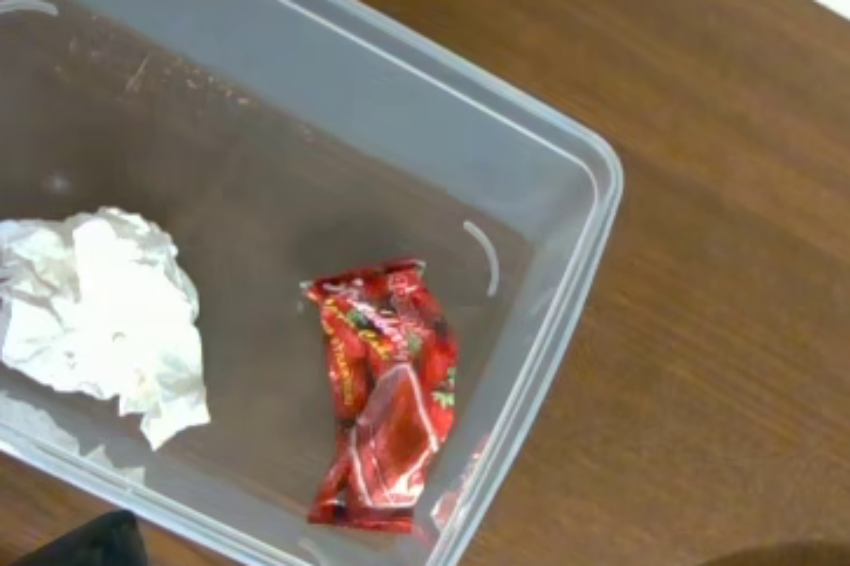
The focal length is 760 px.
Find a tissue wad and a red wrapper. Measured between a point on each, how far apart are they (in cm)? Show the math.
Tissue wad: pixel (97, 335), depth ~ 29.5 cm
Red wrapper: pixel (389, 340), depth ~ 32.2 cm
Offset in the image plane ~ 11.0 cm
Depth offset = 32.2 - 29.5 = 2.7 cm
Distance = sqrt(offset in the image plane**2 + depth offset**2) = sqrt(11.0**2 + 2.7**2) = 11.3 cm
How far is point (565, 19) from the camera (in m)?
0.417
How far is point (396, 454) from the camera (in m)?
0.306
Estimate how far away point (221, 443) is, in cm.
32.6
